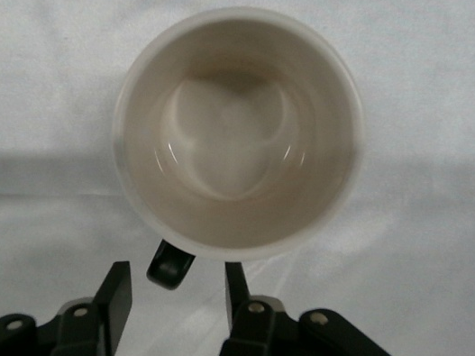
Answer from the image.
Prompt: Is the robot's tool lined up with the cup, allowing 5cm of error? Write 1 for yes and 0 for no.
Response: 0

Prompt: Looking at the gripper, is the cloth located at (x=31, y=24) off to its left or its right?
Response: Left

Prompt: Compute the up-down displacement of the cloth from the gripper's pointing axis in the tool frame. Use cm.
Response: 13.3cm up

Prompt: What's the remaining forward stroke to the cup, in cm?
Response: 4.7cm

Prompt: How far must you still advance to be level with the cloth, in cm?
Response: 7.5cm

